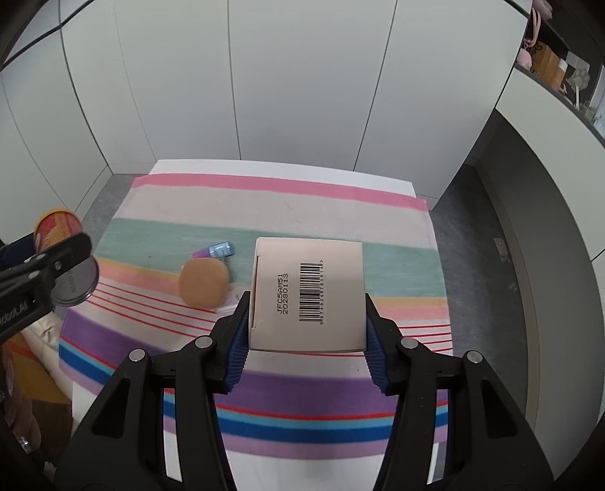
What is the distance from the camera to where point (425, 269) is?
32.1 cm

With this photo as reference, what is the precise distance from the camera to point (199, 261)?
260 mm

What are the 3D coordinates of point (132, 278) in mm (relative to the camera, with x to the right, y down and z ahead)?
(-253, 60, 274)

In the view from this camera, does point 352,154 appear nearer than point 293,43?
No

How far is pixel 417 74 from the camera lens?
0.511 metres

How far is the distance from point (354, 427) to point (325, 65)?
81.3 centimetres

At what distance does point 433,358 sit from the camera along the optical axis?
2.48 inches

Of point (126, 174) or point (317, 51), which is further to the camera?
point (126, 174)

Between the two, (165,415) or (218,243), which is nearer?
(165,415)

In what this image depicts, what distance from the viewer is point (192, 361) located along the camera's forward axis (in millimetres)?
61

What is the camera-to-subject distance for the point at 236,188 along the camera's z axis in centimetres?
37.9

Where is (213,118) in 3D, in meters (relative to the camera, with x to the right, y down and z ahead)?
(-0.337, -0.450, 0.739)

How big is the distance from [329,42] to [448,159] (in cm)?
61.1

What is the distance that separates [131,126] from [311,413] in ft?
3.917

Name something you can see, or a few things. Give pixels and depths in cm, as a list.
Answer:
- beige cardboard box (308, 295): 8.9 cm
- tan round puff (204, 281): 25.1 cm
- cloth (264, 211): 35.6 cm

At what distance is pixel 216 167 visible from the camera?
15.95 inches

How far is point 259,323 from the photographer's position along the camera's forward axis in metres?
0.084

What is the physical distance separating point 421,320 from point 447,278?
0.688 meters
